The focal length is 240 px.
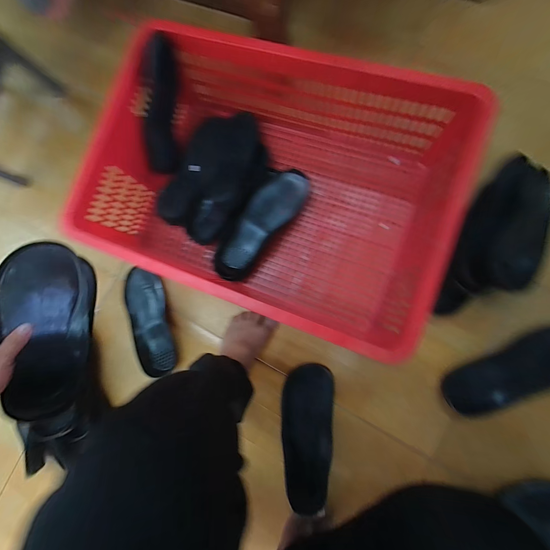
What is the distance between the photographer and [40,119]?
70.6 centimetres

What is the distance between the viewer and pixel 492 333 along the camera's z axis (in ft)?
1.51

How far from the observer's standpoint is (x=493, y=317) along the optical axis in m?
0.45

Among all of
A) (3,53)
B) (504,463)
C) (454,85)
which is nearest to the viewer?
(454,85)

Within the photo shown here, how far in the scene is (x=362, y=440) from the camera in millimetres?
503

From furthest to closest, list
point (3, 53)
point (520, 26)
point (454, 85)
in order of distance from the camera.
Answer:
point (520, 26), point (3, 53), point (454, 85)

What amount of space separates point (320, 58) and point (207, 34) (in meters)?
0.21

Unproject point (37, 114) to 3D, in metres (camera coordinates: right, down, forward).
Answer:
(-0.691, -0.465, 0.709)

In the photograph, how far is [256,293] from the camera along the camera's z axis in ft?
1.77

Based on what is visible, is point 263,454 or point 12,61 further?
point 12,61

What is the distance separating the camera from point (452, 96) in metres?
0.34

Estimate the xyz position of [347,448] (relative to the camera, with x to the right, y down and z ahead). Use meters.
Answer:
(0.151, 0.360, 0.506)

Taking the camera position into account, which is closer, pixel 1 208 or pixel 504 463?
pixel 504 463

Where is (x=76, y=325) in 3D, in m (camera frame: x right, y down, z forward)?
(-0.328, 0.083, 0.403)

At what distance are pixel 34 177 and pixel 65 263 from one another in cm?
45.6

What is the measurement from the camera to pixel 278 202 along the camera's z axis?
1.711ft

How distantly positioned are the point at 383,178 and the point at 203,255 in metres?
0.43

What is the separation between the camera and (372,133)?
18.92 inches

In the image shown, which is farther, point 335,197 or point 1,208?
point 1,208

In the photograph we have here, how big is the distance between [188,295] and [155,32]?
48.7 cm

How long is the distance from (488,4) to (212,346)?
43.92 inches

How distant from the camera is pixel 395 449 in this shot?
48.9 centimetres

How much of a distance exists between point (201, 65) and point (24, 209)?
604mm
